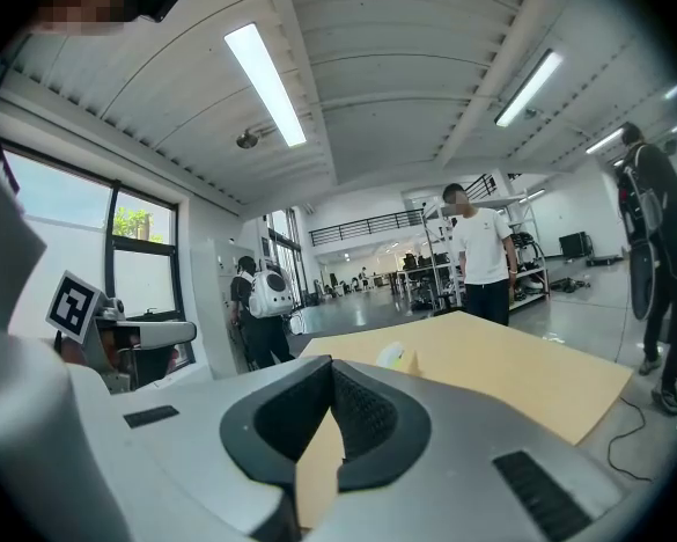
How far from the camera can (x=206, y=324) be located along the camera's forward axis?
172.9 centimetres

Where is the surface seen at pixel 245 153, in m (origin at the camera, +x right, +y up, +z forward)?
(-1.149, 1.477, 1.804)

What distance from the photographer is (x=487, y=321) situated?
72.2cm

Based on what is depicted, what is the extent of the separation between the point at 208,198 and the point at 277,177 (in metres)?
1.092

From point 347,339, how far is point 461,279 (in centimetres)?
207.6

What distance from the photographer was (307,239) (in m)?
5.128

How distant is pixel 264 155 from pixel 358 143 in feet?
4.138

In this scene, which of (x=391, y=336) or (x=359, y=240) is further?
(x=359, y=240)

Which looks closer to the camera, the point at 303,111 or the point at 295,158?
the point at 303,111

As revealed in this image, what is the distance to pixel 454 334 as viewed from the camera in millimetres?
723

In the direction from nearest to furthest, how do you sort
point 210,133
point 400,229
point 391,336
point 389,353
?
point 389,353, point 391,336, point 210,133, point 400,229

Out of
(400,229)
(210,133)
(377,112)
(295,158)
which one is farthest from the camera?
(400,229)

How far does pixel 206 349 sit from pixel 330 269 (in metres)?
4.060

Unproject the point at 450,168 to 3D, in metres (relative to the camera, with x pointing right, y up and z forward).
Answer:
(2.051, 1.873, 2.637)

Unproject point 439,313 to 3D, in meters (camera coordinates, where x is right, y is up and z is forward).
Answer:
(1.180, -0.491, 1.866)

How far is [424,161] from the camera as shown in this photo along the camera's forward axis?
2.661 m

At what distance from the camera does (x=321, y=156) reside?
7.340 ft

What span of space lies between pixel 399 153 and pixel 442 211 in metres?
1.131

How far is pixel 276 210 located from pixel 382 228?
3.149 m

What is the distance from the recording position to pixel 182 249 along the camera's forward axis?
1.815 m

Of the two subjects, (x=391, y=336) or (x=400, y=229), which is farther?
(x=400, y=229)

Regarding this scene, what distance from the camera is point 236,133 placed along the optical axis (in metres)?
1.463

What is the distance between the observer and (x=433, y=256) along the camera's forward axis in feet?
8.946
